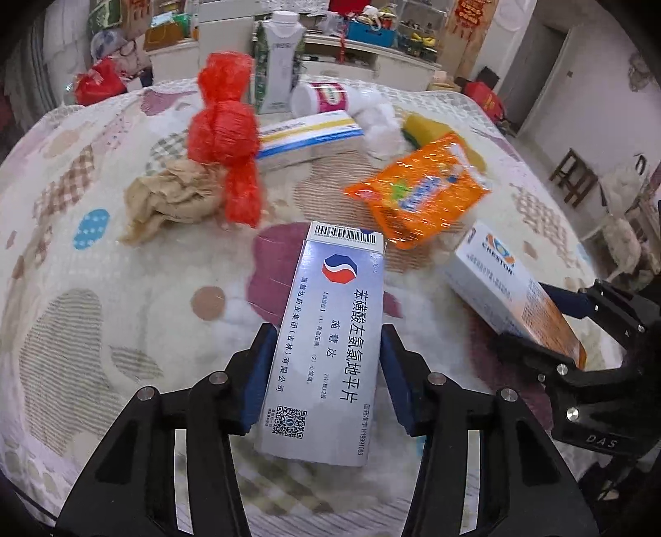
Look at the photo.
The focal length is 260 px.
With the milk carton at pixel (x=279, y=62) as the reference, the orange snack wrapper lies to the right in the picture.
the on-screen vertical direction for getting the pale blue medicine box at pixel (x=330, y=343) to the tipped white bottle is up
Camera depth of the tipped white bottle relative to the pale blue medicine box at pixel (x=330, y=343): farther.
Considering only the image's vertical axis, the way the orange snack wrapper lies from the pale blue medicine box at pixel (x=330, y=343) is up.
